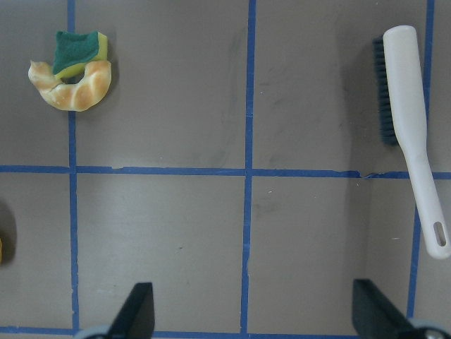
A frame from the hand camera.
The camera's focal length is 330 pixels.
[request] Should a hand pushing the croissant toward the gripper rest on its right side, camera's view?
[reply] no
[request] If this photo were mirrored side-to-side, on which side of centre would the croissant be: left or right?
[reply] right
